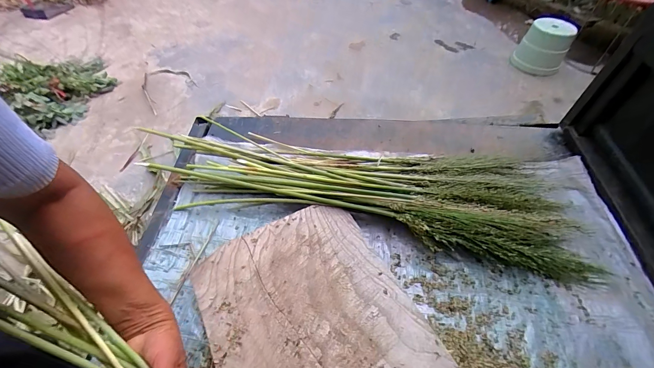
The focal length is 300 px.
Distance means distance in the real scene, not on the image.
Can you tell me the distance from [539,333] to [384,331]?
0.27 metres

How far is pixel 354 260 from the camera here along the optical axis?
533 millimetres

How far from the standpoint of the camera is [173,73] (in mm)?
1879

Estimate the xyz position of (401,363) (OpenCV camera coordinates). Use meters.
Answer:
(0.107, 0.257, 0.437)

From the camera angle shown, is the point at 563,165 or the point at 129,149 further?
the point at 129,149

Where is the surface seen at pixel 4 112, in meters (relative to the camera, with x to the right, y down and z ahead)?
(-0.277, -0.062, 0.261)

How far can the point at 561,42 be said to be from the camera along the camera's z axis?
2122 millimetres

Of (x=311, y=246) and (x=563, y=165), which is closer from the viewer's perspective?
(x=311, y=246)

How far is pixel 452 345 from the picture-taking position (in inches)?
19.17

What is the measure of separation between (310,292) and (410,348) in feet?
0.56

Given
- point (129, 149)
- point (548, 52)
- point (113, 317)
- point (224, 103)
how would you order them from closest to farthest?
point (113, 317) → point (129, 149) → point (224, 103) → point (548, 52)

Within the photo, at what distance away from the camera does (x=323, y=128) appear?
78.3 cm

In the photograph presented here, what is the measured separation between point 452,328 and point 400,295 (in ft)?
0.35

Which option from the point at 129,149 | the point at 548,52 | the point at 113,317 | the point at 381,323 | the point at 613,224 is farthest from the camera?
the point at 548,52

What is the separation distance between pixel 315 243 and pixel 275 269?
0.08 meters

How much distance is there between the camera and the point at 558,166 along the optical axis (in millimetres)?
710

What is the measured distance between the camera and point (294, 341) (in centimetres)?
45.4

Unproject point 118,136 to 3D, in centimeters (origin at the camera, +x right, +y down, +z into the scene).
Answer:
(-101.6, -23.1, 148.0)

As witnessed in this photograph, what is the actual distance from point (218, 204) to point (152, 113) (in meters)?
1.29

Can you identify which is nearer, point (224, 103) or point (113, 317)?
point (113, 317)

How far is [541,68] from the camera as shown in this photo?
89.79 inches

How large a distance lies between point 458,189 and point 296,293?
365mm

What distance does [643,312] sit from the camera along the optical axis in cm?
53.0
